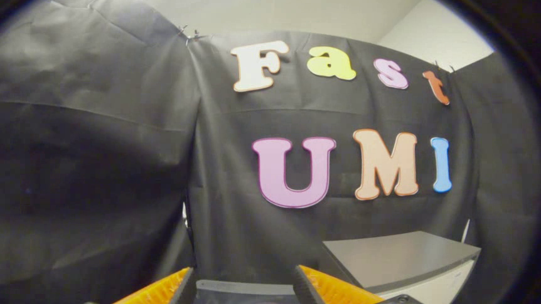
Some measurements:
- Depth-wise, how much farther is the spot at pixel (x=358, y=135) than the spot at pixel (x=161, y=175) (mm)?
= 206
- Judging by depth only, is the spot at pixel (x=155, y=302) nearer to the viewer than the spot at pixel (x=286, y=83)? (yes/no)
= yes
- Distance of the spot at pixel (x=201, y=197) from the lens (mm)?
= 675
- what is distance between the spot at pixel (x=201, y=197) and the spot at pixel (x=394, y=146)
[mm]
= 809
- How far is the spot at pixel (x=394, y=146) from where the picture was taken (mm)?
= 767
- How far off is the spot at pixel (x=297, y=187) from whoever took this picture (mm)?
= 706
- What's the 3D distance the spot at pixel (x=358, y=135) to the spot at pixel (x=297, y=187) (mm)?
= 340
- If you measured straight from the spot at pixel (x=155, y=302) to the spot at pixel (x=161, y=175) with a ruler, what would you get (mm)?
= 558
